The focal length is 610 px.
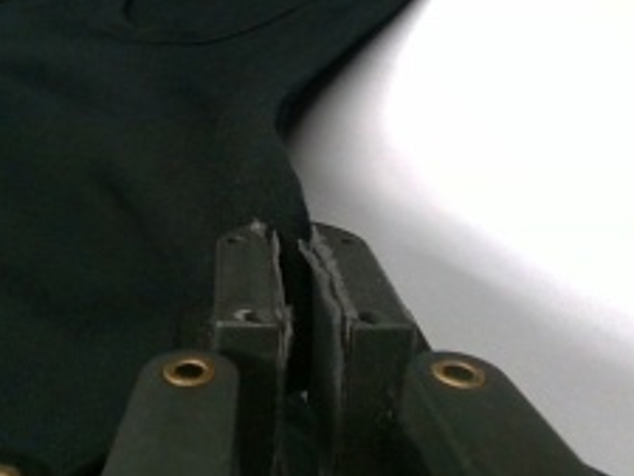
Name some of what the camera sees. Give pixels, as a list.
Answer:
- cloth (294, 252)

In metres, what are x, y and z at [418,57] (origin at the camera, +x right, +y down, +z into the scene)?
(0.035, -0.065, 0.227)

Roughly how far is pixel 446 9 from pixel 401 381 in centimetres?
19.3

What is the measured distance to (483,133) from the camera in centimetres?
20.0

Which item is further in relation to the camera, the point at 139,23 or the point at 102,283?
the point at 139,23

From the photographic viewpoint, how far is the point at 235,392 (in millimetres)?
66

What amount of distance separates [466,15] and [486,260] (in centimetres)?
10.3

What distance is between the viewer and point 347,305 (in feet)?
0.268

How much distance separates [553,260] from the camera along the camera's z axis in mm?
171

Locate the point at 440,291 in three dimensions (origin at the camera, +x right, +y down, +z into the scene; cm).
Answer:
(3.3, 1.5, 17.5)

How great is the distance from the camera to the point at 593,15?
21.3cm

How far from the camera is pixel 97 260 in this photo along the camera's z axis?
8.80 inches

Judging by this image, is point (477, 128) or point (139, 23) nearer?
point (477, 128)

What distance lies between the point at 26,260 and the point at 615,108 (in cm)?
21.3

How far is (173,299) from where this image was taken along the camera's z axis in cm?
20.2

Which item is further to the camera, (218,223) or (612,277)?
(218,223)

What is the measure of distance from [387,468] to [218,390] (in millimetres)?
25

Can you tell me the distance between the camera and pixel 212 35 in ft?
0.903
